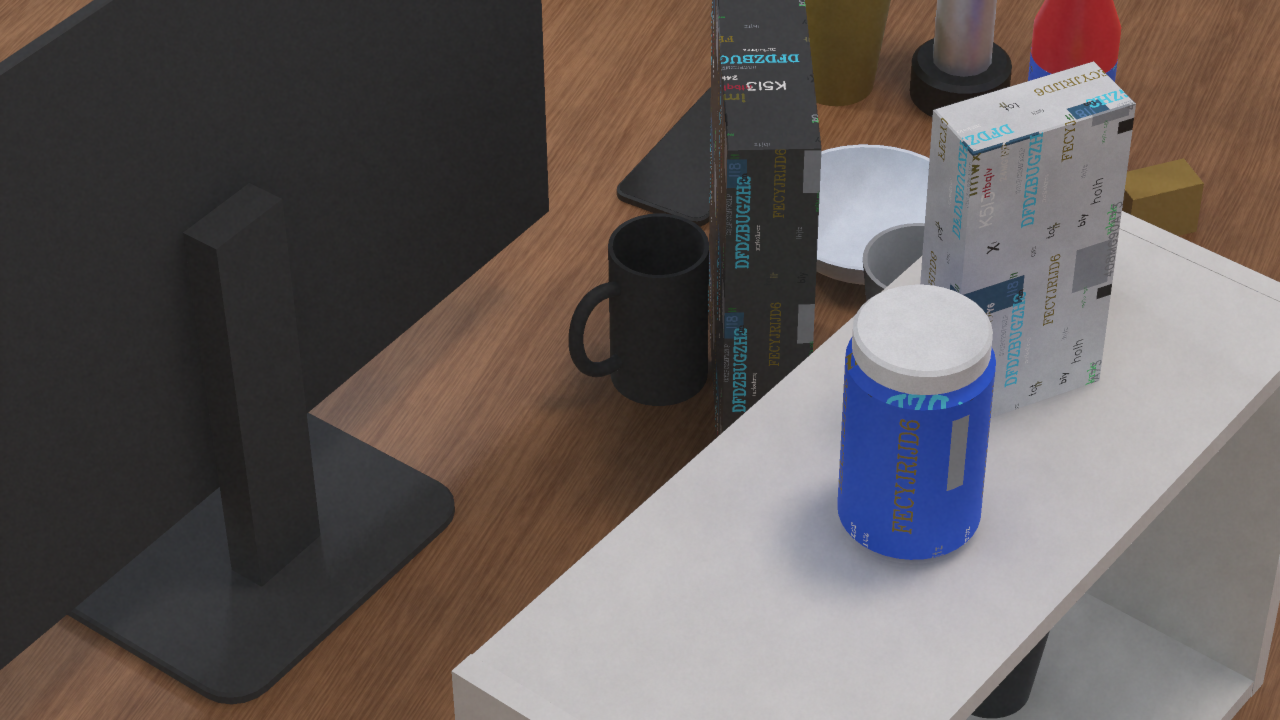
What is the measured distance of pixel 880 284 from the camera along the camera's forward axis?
1.87 metres

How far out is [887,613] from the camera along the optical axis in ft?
4.57

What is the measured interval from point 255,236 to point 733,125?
0.913ft

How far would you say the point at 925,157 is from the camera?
2.07 m

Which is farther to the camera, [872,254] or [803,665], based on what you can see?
[872,254]

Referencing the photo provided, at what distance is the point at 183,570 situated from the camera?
1813mm

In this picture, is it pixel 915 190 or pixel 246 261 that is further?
pixel 915 190

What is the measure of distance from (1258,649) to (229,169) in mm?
659

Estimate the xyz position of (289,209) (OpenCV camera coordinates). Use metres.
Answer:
(-0.205, -0.088, 1.712)

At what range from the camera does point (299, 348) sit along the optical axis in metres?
1.78

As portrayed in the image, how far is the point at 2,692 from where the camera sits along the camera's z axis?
175.3 cm

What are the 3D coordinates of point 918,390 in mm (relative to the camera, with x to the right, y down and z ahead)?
(127, 14, 1340)

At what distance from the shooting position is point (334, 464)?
6.176ft

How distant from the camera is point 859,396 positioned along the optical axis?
136.0 centimetres

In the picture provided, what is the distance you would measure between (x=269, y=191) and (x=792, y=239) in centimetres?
30.4

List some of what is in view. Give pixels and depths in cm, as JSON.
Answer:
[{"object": "jar", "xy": [915, 422], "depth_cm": 135.0}]

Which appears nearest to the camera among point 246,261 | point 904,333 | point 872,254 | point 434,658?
point 904,333

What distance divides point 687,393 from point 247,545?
1.061 feet
